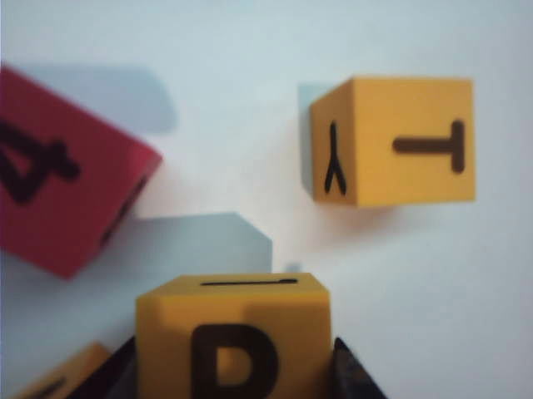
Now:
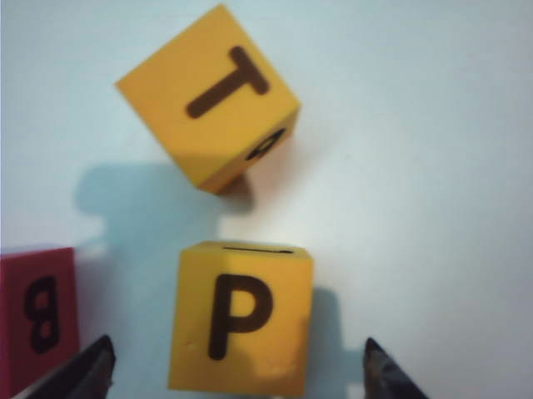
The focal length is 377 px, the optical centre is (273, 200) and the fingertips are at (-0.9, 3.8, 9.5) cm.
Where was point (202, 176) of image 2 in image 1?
[369, 205]
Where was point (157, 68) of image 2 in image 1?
[395, 91]
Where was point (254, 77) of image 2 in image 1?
[457, 154]
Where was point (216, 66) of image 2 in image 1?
[436, 125]
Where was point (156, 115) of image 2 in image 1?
[367, 128]
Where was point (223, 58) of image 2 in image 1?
[446, 122]
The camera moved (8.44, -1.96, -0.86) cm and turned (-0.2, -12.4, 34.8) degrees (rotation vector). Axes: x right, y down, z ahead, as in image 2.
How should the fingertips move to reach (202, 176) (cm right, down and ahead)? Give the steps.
In image 1: (369, 205)
Lens distortion: small
Corrected for the turn = (369, 205) rotated by (0.2, 12.4, -34.8) degrees = (441, 119)
Parallax in x = 441 - 202 = 239 px
Pixels from centre = 441 - 273 = 168 px
Depth = (focal length * move right - pixels from centre * move ahead) / parallax = (377 * 8.44 - 168 * (-0.86)) / 239 = (3181.88 - (-144.48)) / 239 = 3326.36 / 239 = 13.9 cm
Right of the camera = (x - centre x) * depth / focal length = (202 - 273) * 13.9 / 377 = -2.6 cm
Down from the camera = (y - centre y) * depth / focal length = (176 - 200) * 13.9 / 377 = -0.9 cm
Offset = (right, down, depth) - fingertips = (-2.6, -0.9, 13.9) - (-0.9, 3.8, 9.5) = (-1.7, -4.7, 4.4) cm
Between the fingers? no
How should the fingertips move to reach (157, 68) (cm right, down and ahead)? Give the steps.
In image 1: (395, 91)
Lens distortion: small
Corrected for the turn = (395, 91) rotated by (0.2, 12.4, -34.8) degrees = (393, 2)
Parallax in x = 393 - 157 = 236 px
Pixels from centre = 393 - 273 = 120 px
Depth = (focal length * move right - pixels from centre * move ahead) / parallax = (377 * 8.44 - 120 * (-0.86)) / 236 = (3181.88 - (-103.2)) / 236 = 3285.08 / 236 = 13.9 cm
Right of the camera = (x - centre x) * depth / focal length = (157 - 273) * 13.9 / 377 = -4.3 cm
Down from the camera = (y - centre y) * depth / focal length = (68 - 200) * 13.9 / 377 = -4.9 cm
Offset = (right, down, depth) - fingertips = (-4.3, -4.9, 13.9) - (-0.9, 3.8, 9.5) = (-3.4, -8.7, 4.4) cm
Between the fingers? no
